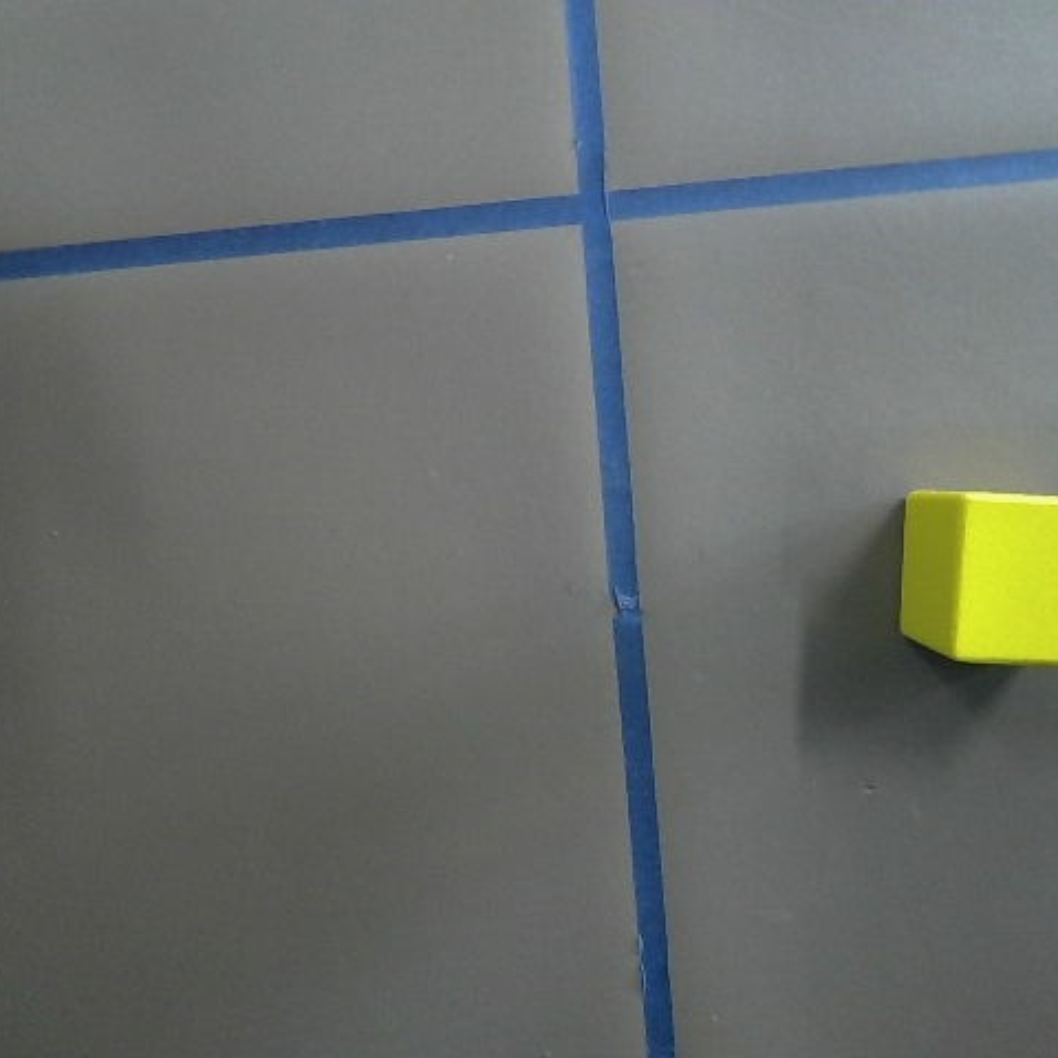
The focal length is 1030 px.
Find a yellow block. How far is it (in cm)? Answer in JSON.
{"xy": [1023, 578], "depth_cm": 29.4}
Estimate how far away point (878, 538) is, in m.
0.34
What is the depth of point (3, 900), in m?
0.36
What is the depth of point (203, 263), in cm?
35.1
